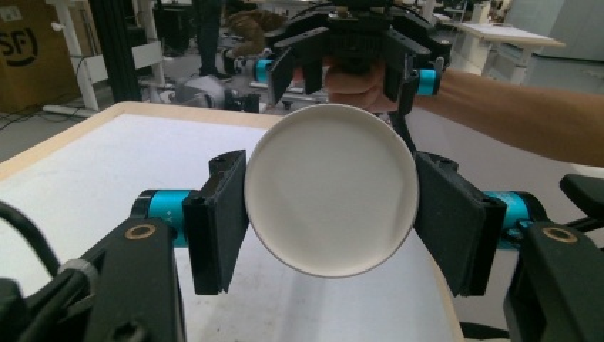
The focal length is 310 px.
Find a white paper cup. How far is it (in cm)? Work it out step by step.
Position in the image: (332, 194)
Edge pixels: (245, 190), (418, 190)
Span in the image = 418 - 245 = 173 px
Actual span ≈ 4.9 cm
Distance from the camera = focal length · actual span / span in the image = 310 · 4.9 / 173 = 8.8 cm
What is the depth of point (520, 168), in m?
1.888
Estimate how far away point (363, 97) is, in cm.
27.3
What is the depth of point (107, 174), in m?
0.399
